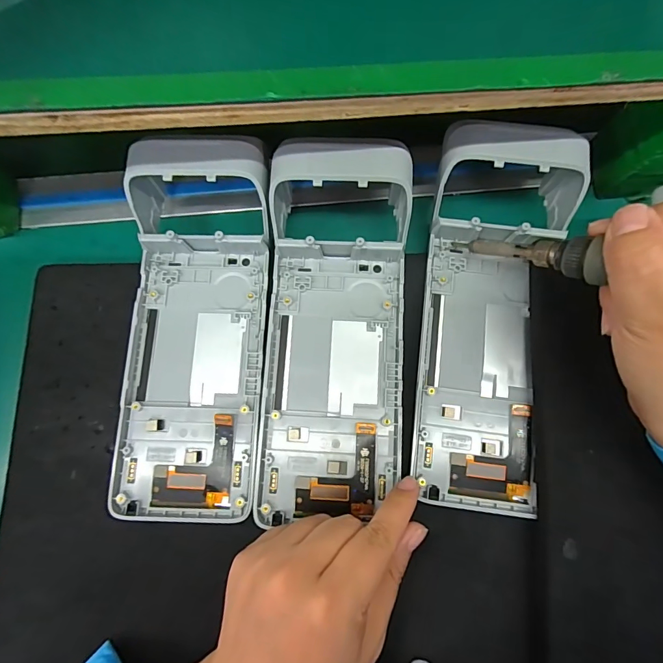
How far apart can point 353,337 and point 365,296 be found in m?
0.03

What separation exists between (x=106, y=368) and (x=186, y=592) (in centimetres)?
13.5

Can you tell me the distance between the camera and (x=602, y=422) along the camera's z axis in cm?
21.3

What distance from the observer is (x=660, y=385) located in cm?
16.3

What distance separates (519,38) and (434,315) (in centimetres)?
19.7

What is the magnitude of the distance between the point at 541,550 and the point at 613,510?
0.04 metres

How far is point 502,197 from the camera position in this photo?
27.2cm

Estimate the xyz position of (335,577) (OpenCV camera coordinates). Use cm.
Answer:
(0.2, 9.9, 15.9)

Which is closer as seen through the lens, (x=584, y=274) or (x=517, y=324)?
(x=584, y=274)

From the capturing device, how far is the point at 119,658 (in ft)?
0.66

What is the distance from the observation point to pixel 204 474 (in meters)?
0.22

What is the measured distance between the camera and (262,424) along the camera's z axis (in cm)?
22.6

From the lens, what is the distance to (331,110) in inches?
7.07

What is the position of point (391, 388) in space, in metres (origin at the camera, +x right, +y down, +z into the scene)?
(0.035, 0.033, 0.230)

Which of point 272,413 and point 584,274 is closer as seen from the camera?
point 584,274

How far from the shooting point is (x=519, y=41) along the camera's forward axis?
26.4cm

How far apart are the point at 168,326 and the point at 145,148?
10.5cm

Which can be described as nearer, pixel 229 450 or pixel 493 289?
pixel 229 450

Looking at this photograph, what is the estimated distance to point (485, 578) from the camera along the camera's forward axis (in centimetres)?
21.4

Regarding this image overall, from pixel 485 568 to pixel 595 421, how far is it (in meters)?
0.10

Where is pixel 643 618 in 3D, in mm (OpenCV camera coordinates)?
(158, 145, 200)
